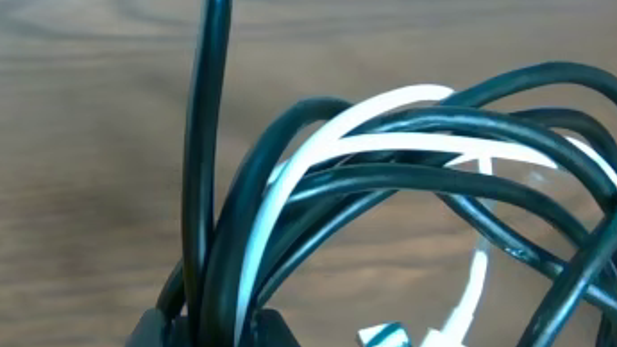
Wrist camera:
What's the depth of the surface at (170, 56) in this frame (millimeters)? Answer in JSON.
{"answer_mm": 401}
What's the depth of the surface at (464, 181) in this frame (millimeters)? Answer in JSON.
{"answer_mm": 120}
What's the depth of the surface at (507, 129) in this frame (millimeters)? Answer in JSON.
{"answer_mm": 119}
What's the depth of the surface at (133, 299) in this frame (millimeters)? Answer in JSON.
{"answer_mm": 318}
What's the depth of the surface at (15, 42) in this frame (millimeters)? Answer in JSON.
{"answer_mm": 364}
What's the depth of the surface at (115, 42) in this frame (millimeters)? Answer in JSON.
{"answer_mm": 391}
